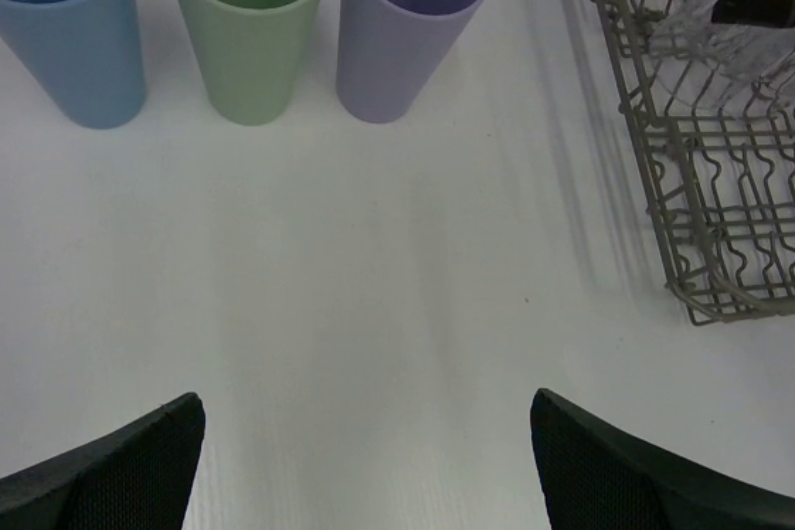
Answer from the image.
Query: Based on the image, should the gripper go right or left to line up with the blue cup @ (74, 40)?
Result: left
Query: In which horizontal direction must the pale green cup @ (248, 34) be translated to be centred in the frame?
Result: right
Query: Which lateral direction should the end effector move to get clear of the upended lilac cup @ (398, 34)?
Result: left
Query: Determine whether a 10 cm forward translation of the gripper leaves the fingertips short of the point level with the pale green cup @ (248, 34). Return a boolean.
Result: true
